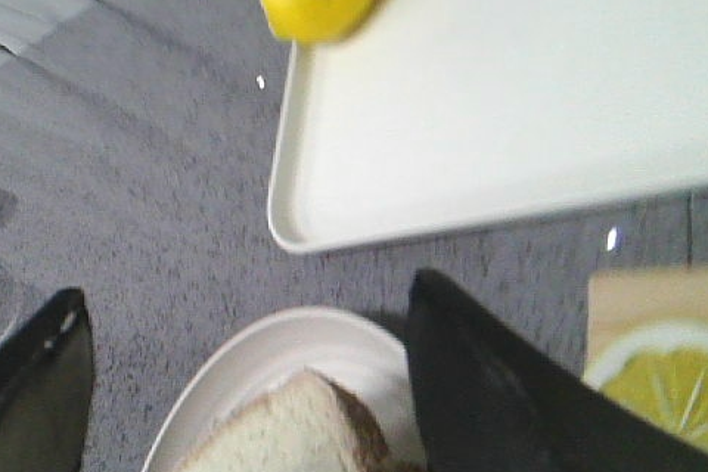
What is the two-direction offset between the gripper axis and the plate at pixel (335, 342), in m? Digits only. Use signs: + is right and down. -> [+0.036, +0.108]
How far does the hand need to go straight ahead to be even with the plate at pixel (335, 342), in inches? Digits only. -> 5.6
